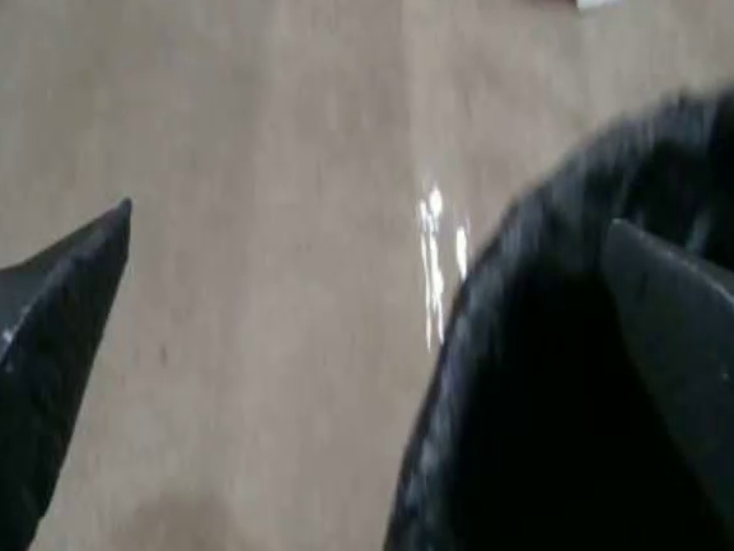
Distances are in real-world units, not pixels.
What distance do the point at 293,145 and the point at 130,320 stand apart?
187 mm

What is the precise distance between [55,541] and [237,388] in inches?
5.77

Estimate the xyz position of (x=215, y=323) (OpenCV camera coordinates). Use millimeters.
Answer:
(-121, 29, 490)

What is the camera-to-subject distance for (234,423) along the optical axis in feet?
1.498

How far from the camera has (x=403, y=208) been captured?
539 mm

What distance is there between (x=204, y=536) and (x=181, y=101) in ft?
1.040

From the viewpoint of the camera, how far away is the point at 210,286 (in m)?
0.504

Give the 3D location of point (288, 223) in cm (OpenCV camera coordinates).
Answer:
(-6.9, -3.4, 53.1)

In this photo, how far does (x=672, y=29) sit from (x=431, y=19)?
0.235m

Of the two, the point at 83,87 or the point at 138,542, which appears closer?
the point at 138,542

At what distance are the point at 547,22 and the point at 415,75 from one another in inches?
5.75

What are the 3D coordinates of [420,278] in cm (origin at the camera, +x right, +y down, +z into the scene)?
(4.2, 0.1, 51.2)

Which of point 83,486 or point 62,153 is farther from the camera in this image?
point 62,153

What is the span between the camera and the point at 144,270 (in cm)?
50.7

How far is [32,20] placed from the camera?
637mm

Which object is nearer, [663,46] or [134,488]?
[134,488]

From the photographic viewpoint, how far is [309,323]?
493mm

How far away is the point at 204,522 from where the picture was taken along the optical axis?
16.79 inches

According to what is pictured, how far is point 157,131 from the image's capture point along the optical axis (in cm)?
57.1

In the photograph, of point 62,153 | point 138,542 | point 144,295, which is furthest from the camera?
point 62,153

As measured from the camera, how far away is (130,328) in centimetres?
48.4

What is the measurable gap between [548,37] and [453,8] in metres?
0.097

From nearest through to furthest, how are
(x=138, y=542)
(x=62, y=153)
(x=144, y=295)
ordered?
(x=138, y=542) → (x=144, y=295) → (x=62, y=153)
